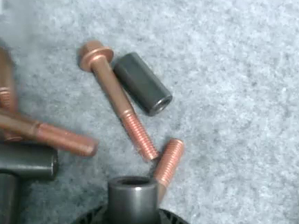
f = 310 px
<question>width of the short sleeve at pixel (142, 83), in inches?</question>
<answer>That'd be about 0.7 in.</answer>
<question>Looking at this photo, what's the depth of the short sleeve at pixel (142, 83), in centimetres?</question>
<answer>It's about 16.6 cm away.</answer>
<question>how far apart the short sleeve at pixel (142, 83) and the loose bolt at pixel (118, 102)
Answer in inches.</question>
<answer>0.7 in or so.</answer>
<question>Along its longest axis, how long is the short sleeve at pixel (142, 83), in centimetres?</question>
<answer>Roughly 3.7 cm at its longest.</answer>
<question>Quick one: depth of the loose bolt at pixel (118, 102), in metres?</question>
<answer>The loose bolt at pixel (118, 102) sits about 0.167 m away.</answer>
